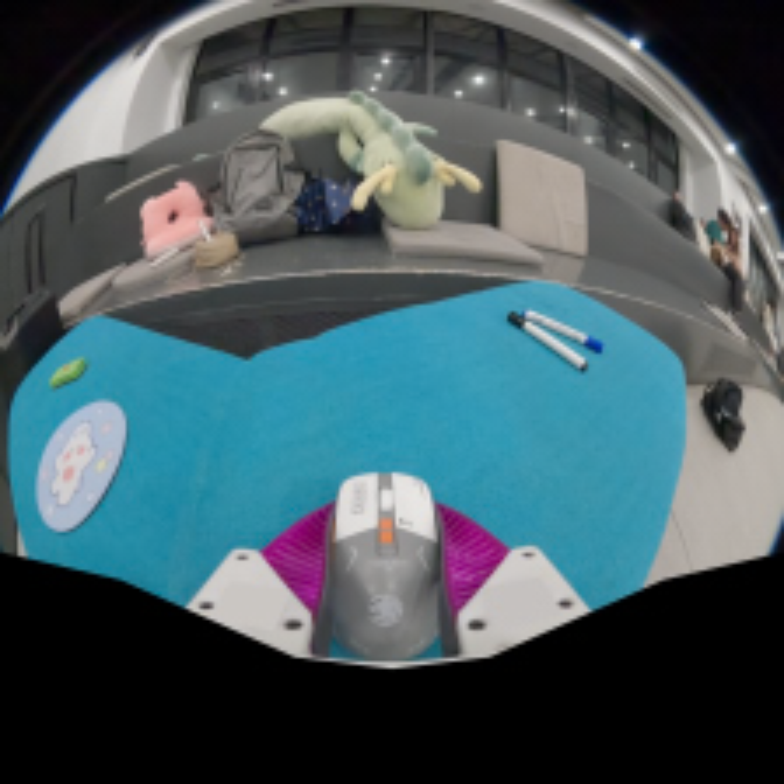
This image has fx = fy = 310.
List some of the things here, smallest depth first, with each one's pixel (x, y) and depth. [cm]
1. whiteboard marker: [516, 320]; 42.7 cm
2. small tan pouch: [211, 253]; 68.9 cm
3. green dragon plush toy: [404, 176]; 71.1 cm
4. gray backpack: [260, 176]; 76.6 cm
5. beige cushion: [460, 239]; 78.7 cm
6. pink pillow: [173, 218]; 80.8 cm
7. dark blue patterned fabric: [323, 204]; 86.3 cm
8. beige cushion: [540, 194]; 95.2 cm

